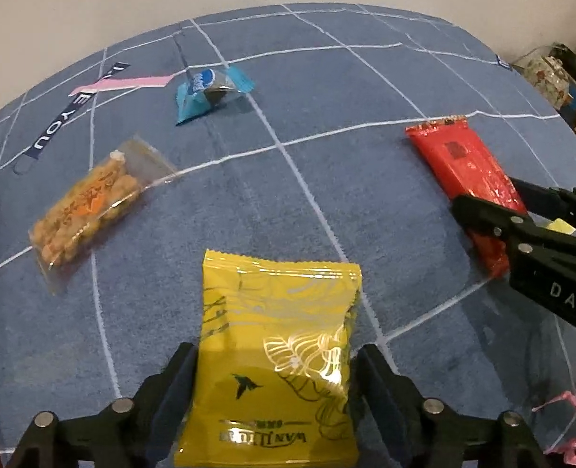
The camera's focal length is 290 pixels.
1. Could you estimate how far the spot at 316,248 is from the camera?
Maybe 141mm.
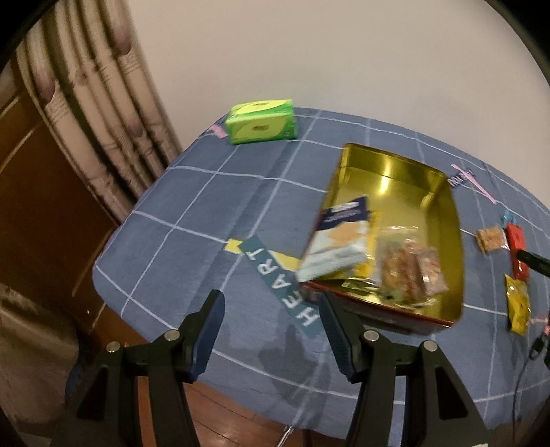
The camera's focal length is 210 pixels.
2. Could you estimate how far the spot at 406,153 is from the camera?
Maybe 337mm.
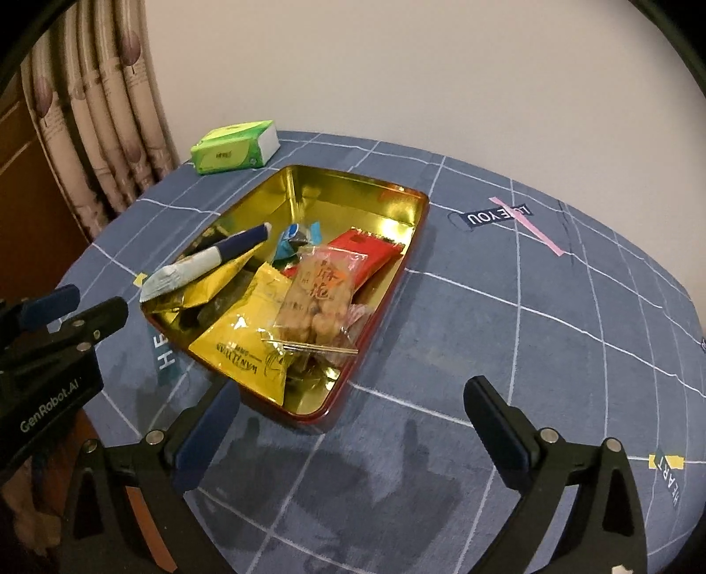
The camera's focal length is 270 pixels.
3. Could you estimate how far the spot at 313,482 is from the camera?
Maybe 145mm.
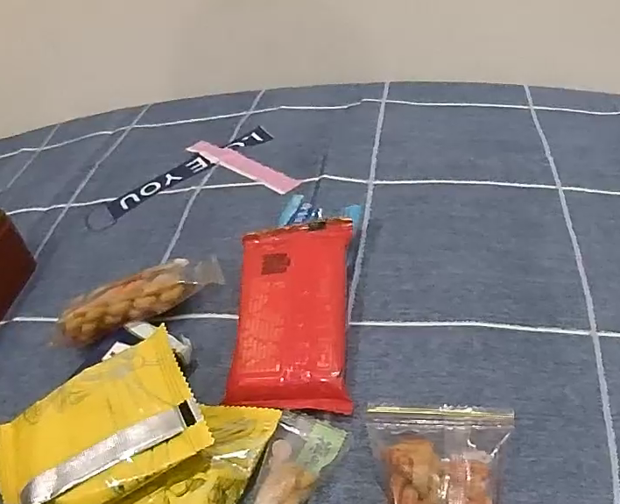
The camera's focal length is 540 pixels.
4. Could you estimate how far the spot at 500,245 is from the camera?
Maybe 292mm.
